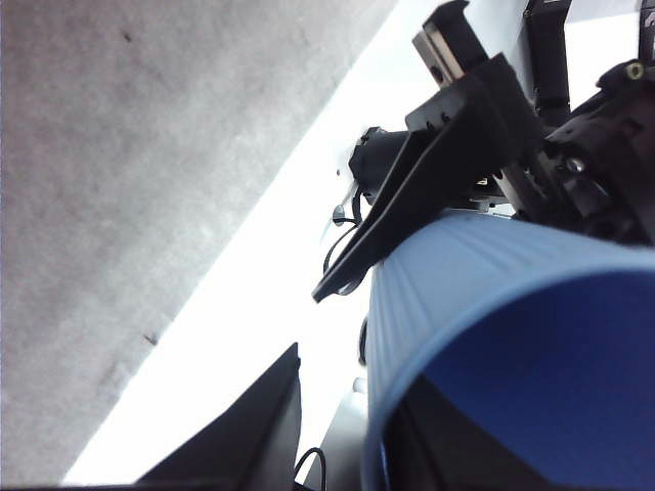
(1) Find the distance between the spot at column 72, row 236 and the camera.
(A) 22.3cm (B) 48.0cm
Solution: A
(2) Find the distance between the spot at column 224, row 116 and the camera.
(A) 18.7cm (B) 29.1cm (C) 11.9cm (D) 7.7cm
Solution: B
(3) Find the distance between the spot at column 543, row 207 and the camera.
(A) 27.8cm (B) 17.1cm
Solution: B
(4) Find the distance between the spot at column 108, row 381 and the camera.
(A) 36.0cm (B) 24.3cm (C) 16.4cm (D) 53.4cm
Solution: B
(5) Find the distance between the spot at column 160, row 216 and the camera.
(A) 12.8cm (B) 26.0cm
Solution: B
(6) Find the distance between the spot at column 486, row 279 and the camera.
(A) 4.2cm (B) 8.6cm (C) 17.7cm (D) 2.0cm
Solution: B
